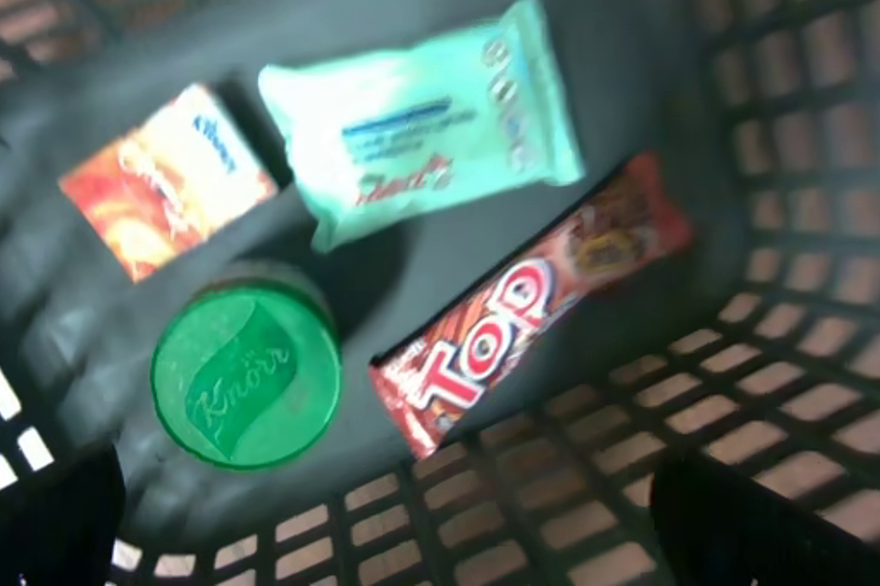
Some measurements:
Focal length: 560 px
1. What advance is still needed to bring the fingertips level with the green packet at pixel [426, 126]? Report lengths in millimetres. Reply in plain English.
182 mm.
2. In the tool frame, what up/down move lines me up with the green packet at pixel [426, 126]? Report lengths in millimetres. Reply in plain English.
The TCP, moving up or down in the gripper's own frame to center on the green packet at pixel [426, 126], needs to go 22 mm up.
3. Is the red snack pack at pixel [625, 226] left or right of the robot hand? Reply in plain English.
Confirmed: right.
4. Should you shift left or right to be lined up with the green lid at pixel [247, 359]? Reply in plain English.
I'd say left.
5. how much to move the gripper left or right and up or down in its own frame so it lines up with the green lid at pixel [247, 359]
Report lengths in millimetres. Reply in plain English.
Aligning the claw with the green lid at pixel [247, 359] in the tool frame takes 46 mm left and 37 mm down.
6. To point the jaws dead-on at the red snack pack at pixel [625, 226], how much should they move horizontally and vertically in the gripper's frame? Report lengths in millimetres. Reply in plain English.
The gripper should go 119 mm right and 26 mm down.
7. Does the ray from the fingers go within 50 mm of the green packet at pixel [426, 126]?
Yes.
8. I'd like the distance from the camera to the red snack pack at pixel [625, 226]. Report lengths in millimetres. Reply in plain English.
About 273 mm from the camera.
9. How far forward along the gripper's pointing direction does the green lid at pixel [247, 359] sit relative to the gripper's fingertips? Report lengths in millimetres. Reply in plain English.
Around 88 mm to go.
